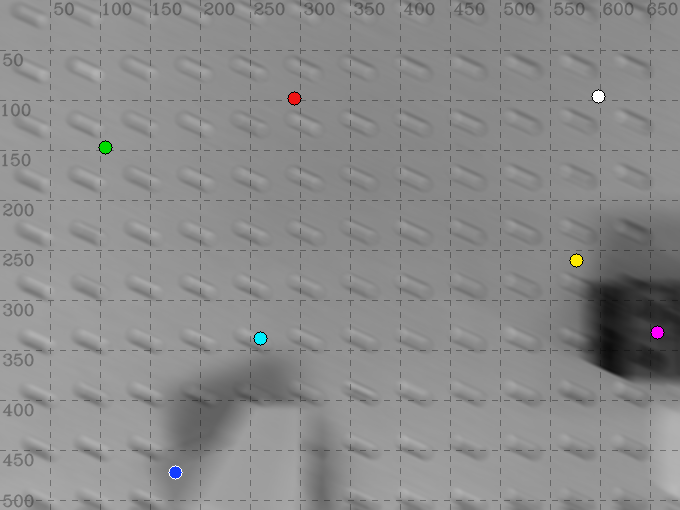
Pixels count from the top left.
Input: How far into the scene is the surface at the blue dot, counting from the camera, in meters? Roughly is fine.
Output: 0.28
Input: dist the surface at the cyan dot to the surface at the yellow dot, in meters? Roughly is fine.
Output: 0.15
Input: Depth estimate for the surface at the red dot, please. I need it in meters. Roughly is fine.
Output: 0.30
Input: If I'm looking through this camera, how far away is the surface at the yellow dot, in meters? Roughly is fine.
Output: 0.30
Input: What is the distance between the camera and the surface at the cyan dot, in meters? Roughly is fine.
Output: 0.31
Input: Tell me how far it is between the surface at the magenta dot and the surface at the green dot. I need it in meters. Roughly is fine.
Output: 0.25
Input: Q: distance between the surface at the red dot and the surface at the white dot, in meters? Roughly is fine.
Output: 0.14
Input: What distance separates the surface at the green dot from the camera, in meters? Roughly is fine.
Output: 0.30
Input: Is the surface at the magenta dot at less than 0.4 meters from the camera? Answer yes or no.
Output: yes
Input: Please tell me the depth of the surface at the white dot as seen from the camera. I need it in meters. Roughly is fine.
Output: 0.30
